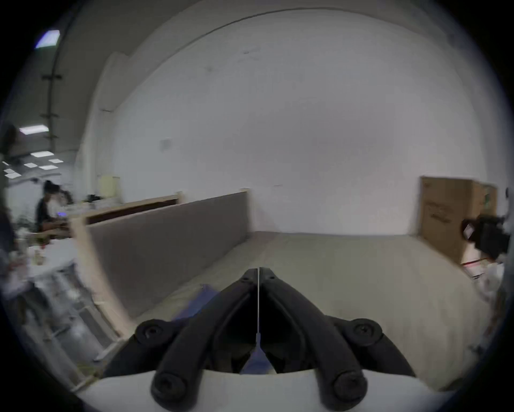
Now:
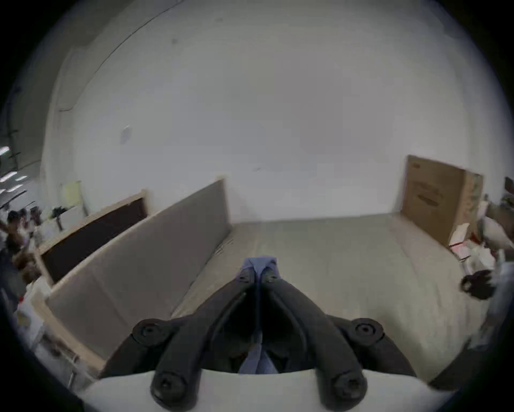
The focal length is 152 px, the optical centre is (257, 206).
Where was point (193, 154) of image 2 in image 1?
[226, 167]
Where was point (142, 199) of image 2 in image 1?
[175, 200]
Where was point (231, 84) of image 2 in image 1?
[261, 110]
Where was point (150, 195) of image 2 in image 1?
[182, 197]
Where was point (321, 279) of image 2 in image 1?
[320, 279]
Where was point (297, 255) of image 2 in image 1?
[303, 260]
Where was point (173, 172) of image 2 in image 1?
[206, 181]
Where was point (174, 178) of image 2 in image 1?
[207, 186]
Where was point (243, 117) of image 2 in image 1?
[270, 139]
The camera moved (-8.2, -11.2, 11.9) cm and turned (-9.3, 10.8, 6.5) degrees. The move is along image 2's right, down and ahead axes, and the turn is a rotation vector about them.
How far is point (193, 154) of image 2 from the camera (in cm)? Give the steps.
Match in image 1: (226, 167)
Lens distortion: too large to triangulate
Depth ≈ 107.4 cm
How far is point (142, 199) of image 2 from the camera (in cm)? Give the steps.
Match in image 1: (175, 200)
Lens distortion: too large to triangulate
Depth ≈ 123.1 cm
